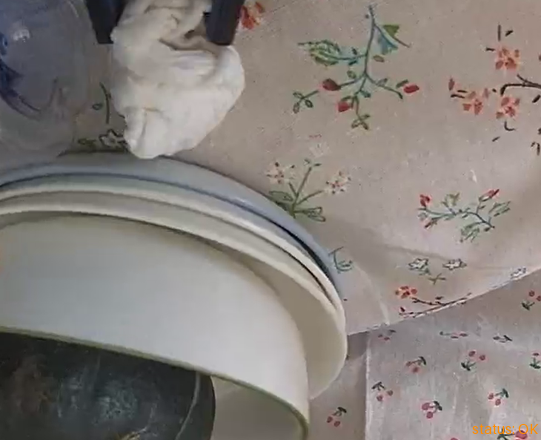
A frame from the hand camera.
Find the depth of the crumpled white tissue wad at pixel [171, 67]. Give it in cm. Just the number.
10.2
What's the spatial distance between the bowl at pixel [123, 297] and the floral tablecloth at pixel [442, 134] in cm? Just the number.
11.8
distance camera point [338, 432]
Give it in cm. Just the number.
24.6
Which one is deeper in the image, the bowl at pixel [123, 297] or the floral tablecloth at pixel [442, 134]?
floral tablecloth
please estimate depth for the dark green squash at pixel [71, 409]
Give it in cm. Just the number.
10.5
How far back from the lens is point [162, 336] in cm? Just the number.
11.0
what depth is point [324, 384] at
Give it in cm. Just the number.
18.3
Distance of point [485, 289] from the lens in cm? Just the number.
22.4
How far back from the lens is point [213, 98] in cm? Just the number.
11.6
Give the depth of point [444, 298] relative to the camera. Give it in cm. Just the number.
22.7
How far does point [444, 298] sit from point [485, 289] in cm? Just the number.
2.4
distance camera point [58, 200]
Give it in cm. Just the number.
11.6
